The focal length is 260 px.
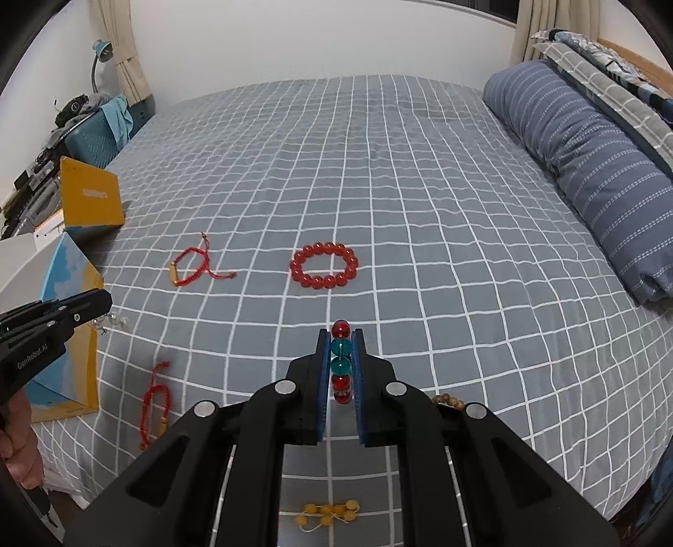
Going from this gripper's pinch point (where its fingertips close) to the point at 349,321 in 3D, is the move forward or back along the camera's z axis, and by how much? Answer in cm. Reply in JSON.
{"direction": "forward", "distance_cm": 12.6}

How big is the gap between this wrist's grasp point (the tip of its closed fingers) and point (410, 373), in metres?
0.122

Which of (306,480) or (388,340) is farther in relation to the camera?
(388,340)

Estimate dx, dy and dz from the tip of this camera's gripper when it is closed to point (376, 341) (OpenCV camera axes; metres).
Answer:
(0.031, 0.027, 0.112)

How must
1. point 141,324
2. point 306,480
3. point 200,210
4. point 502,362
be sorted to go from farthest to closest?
point 200,210
point 141,324
point 502,362
point 306,480

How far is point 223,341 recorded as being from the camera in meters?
0.240

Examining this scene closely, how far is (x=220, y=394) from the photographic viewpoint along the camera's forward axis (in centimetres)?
20.8

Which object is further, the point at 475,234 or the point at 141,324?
the point at 475,234

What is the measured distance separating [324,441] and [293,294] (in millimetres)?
156

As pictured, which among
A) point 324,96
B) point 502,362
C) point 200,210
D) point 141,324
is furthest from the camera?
point 324,96

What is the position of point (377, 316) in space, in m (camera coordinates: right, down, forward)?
(0.035, 0.042, 0.258)

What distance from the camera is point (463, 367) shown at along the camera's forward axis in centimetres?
21.9

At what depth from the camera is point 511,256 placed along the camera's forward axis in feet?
1.000

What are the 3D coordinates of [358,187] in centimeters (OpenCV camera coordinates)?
(2.5, -14.8, 42.2)

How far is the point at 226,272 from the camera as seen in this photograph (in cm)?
30.1

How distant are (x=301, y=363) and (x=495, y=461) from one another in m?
0.071

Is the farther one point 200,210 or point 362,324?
point 200,210

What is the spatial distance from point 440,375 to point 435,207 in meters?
0.262

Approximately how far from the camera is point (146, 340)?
23.7 cm

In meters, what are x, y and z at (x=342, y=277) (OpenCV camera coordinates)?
(-0.001, 0.004, 0.288)

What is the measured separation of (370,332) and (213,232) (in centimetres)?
27.4

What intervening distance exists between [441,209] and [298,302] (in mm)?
262

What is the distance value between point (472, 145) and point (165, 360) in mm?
752

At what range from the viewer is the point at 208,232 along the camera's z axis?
0.353 metres

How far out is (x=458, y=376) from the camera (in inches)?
8.44

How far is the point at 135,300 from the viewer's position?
0.271 meters

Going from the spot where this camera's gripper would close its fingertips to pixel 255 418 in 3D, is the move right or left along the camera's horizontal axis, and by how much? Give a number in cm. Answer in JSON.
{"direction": "left", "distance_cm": 2.4}
